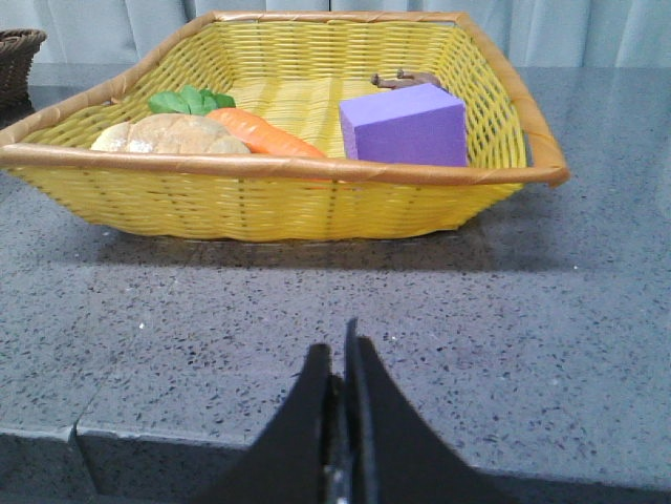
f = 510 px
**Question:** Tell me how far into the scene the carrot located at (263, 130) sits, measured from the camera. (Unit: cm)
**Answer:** 35.7

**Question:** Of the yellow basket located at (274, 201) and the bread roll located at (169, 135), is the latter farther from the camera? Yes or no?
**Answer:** yes

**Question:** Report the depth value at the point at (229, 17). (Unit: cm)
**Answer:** 55.6

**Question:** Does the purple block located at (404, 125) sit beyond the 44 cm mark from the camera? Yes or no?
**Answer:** no

